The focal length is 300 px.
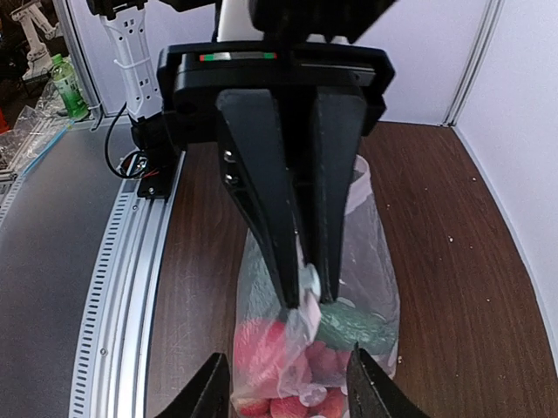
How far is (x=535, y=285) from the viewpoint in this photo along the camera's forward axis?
1.425 feet

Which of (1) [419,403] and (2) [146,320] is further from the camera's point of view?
(2) [146,320]

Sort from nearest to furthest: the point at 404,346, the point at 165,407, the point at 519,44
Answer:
1. the point at 165,407
2. the point at 404,346
3. the point at 519,44

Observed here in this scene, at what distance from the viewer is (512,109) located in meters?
0.515

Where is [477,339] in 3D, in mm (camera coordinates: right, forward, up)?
(320, 381, -218)

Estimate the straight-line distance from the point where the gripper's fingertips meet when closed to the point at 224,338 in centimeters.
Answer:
33.7

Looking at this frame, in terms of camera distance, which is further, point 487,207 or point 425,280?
point 487,207

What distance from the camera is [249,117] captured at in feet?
0.304

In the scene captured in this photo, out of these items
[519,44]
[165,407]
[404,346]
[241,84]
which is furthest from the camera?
[519,44]

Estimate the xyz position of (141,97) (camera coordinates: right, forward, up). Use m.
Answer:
(-0.231, 0.423, 0.178)

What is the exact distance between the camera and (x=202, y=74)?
0.312 feet

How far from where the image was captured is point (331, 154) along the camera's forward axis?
0.100 metres

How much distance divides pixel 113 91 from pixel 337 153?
0.782m

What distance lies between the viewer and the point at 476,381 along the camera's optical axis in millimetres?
338

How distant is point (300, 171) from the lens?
138 millimetres

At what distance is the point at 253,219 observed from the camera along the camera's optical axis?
0.417 ft

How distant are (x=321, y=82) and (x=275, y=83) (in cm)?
1.7

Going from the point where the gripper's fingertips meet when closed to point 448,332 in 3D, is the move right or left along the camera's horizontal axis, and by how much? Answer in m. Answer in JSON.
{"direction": "right", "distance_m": 0.262}

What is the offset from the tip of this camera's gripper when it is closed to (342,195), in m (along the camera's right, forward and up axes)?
(0.019, 0.010, 0.059)

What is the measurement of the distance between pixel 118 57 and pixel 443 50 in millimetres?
720

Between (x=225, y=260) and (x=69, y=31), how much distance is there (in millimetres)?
657

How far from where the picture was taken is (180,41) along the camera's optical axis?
59.0cm

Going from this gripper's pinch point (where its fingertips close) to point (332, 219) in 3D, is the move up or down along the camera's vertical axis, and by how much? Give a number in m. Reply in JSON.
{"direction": "up", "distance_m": 0.050}

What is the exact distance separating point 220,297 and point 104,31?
2.137 ft

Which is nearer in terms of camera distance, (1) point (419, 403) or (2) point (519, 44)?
(1) point (419, 403)

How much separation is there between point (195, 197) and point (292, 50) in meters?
0.473

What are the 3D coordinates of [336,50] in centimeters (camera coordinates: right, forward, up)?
(2.2, 10.8, 6.4)
